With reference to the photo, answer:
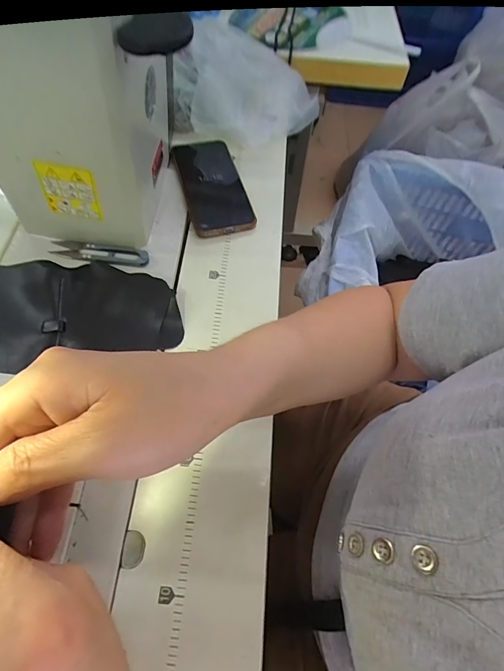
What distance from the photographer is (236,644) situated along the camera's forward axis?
264 mm

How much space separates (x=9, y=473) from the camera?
131mm

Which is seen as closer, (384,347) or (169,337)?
(384,347)

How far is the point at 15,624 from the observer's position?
9.7 cm

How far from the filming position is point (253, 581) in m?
0.28

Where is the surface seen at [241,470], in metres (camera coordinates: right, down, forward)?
(-0.009, 0.118, 0.317)

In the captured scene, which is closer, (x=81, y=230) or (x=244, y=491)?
(x=244, y=491)

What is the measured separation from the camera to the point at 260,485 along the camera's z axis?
0.31 meters

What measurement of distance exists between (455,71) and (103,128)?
2012mm

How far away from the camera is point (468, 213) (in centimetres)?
84.3

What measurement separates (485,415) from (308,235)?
3.717 feet

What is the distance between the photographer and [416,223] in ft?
2.84

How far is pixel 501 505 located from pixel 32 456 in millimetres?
199

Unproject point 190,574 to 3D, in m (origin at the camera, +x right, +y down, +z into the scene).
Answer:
(-0.047, 0.185, 0.280)

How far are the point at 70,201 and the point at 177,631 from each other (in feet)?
1.23

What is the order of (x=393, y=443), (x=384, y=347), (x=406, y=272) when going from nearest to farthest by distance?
(x=393, y=443)
(x=384, y=347)
(x=406, y=272)

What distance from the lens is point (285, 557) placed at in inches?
18.32

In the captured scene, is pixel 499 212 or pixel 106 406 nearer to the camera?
pixel 106 406

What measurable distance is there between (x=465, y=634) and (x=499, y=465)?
0.249 ft

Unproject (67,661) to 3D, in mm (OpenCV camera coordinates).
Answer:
(-49, 87, 97)

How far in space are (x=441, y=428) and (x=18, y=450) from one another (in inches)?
7.94

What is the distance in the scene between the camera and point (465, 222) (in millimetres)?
864

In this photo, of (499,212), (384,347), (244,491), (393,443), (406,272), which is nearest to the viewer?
(393,443)
